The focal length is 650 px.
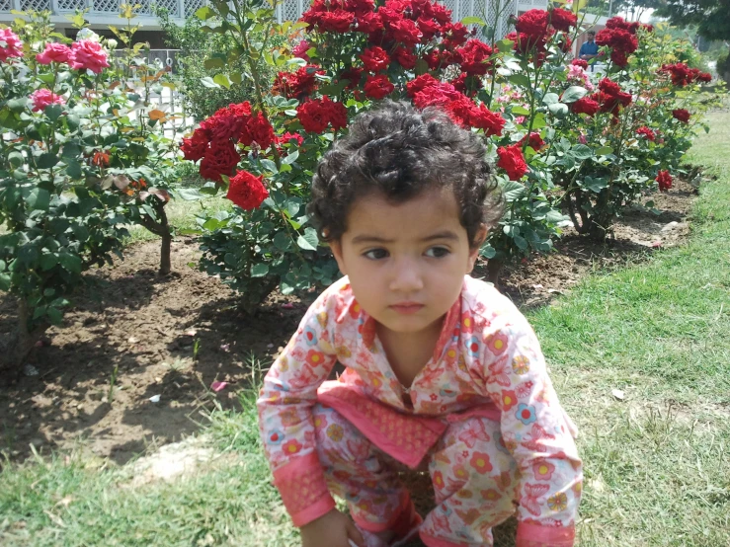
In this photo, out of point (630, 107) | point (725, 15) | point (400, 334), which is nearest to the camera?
point (400, 334)

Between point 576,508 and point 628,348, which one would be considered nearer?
point 576,508

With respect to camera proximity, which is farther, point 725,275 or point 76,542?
point 725,275

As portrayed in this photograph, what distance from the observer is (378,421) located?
5.04 ft

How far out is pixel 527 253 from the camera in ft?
9.80

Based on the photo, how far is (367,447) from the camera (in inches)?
61.4

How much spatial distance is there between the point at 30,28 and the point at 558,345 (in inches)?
119

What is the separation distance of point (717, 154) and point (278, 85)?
6.33 m

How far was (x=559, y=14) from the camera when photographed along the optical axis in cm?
282

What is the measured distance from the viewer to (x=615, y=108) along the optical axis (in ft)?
12.1

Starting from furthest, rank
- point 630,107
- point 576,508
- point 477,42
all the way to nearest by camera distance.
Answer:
point 630,107
point 477,42
point 576,508

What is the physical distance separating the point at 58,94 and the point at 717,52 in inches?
1475

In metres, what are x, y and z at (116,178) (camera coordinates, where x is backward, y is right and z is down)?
(-2.29, -0.87, -0.34)

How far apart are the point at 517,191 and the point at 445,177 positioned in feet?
4.62

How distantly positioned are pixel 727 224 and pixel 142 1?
1554cm

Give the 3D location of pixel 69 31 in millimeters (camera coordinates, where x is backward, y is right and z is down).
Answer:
(-16125, -7326, -6015)

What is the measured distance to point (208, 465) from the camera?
6.10 ft

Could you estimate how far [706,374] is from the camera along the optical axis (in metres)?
2.29

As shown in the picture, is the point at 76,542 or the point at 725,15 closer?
the point at 76,542

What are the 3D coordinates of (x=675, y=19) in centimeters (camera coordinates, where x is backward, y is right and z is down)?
(-2348, 1120, -919)

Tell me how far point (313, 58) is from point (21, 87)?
1.23 meters

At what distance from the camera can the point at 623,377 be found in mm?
2293

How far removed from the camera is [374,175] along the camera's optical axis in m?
1.28
